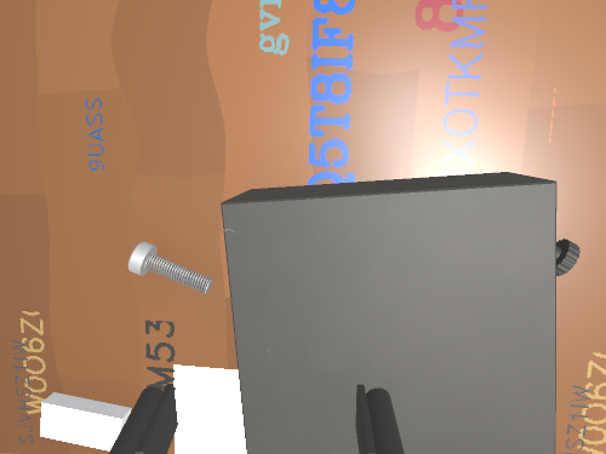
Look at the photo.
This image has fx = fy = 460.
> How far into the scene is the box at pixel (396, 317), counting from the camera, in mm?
202
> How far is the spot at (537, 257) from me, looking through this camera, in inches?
7.5
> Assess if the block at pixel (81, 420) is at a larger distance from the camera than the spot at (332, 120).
Yes.
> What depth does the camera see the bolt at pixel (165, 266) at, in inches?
10.3
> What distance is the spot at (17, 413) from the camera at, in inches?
12.1
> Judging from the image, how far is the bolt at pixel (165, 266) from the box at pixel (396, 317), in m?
0.135
